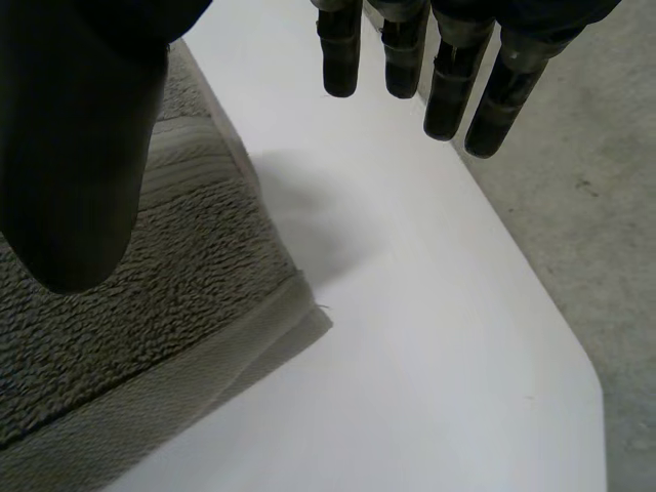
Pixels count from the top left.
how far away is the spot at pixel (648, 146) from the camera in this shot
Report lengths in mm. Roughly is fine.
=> Somewhere near 452 millimeters.
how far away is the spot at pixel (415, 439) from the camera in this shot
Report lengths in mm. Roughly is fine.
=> Somewhere near 218 millimeters.
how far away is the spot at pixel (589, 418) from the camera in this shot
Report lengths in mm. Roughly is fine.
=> Somewhere near 439 millimeters.
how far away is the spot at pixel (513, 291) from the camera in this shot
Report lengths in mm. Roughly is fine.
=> Somewhere near 445 millimeters.
